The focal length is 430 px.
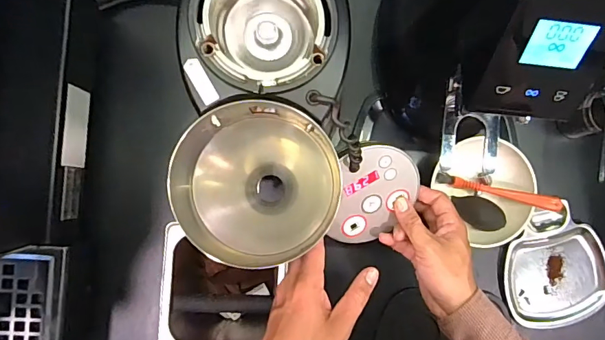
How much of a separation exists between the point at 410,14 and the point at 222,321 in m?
0.52

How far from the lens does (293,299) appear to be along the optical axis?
381 millimetres

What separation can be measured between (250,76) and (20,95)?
0.28 m

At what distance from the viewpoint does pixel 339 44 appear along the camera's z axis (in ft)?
1.05

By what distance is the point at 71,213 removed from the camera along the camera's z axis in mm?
530

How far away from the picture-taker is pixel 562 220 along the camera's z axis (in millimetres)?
575

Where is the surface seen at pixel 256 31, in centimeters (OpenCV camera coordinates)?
(-3.4, -10.7, 34.2)

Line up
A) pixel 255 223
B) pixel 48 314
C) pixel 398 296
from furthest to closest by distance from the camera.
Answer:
pixel 398 296 > pixel 48 314 > pixel 255 223

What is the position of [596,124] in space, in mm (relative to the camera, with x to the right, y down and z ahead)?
(386, -60, 519)

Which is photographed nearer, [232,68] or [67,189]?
[232,68]

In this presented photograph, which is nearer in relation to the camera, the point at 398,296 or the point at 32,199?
the point at 32,199

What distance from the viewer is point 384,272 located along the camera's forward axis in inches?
22.83

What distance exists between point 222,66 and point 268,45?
5.0cm

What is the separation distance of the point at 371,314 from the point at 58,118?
44.8 cm

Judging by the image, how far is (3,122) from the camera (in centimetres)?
44.5

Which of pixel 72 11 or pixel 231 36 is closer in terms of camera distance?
pixel 231 36

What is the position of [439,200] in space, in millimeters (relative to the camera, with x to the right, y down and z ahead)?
(158, 35, 472)

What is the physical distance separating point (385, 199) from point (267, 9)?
0.23 m

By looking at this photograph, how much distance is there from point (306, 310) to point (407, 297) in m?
0.25

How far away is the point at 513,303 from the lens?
1.890ft

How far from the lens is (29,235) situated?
1.557 ft

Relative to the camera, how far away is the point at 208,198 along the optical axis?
1.406 ft

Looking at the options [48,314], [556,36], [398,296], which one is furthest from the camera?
[398,296]
